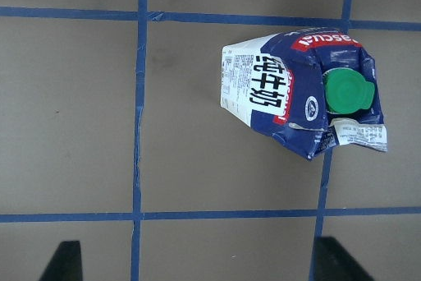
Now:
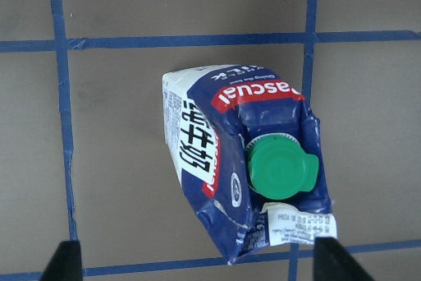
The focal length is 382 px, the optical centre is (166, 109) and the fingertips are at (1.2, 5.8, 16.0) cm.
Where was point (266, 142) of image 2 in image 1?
[337, 71]
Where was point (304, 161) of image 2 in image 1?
[364, 86]
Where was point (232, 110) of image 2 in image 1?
[311, 50]
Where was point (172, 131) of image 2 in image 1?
[239, 86]
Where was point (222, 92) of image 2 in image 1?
[302, 38]
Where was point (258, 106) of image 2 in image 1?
[330, 49]
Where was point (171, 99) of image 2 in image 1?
[237, 60]
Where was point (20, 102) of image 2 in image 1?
[104, 62]
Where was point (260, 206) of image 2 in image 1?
[329, 121]
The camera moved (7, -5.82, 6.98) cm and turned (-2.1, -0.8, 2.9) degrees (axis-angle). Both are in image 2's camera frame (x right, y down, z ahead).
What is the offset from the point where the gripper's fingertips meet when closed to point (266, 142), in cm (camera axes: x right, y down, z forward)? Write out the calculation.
Match in image 1: (337, 71)
Lens distortion: small
Without the rotation = (337, 71) rotated by (2.1, 0.8, -2.9) degrees = (342, 48)
Parallax in y = 48 - 142 = -94 px
Pixels from centre = 48 - 109 = -61 px
Depth = (focal length × move down - pixels from centre × move ahead) / parallax = (382 × (-5.82) - (-61) × 6.98) / (-94) = (-2223.24 - (-425.78)) / (-94) = -1797.46 / (-94) = 19.1 cm
Right of the camera = (x - centre x) × depth / focal length = (266 - 166) × 19.1 / 382 = 5.0 cm
Down from the camera = (y - centre y) × depth / focal length = (142 - 109) × 19.1 / 382 = 1.7 cm
From the fingertips = (right, down, depth) - fingertips = (5.0, 1.7, 19.1) - (1.2, 5.8, 16.0) = (3.8, -4.1, 3.1) cm
Would the fingertips close on that exact spot? no
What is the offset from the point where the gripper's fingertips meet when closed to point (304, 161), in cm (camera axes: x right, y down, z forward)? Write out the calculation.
Match in image 1: (364, 86)
Lens distortion: small
Without the rotation = (364, 86) rotated by (2.1, 0.8, -2.9) degrees = (370, 61)
Parallax in y = 61 - 161 = -100 px
Pixels from centre = 61 - 109 = -48 px
Depth = (focal length × move down - pixels from centre × move ahead) / parallax = (382 × (-5.82) - (-48) × 6.98) / (-100) = (-2223.24 - (-335.04)) / (-100) = -1888.2 / (-100) = 18.9 cm
Right of the camera = (x - centre x) × depth / focal length = (304 - 166) × 18.9 / 382 = 6.8 cm
Down from the camera = (y - centre y) × depth / focal length = (161 - 109) × 18.9 / 382 = 2.6 cm
From the fingertips = (right, down, depth) - fingertips = (6.8, 2.6, 18.9) - (1.2, 5.8, 16.0) = (5.6, -3.2, 2.9) cm
Would the fingertips close on that exact spot? no
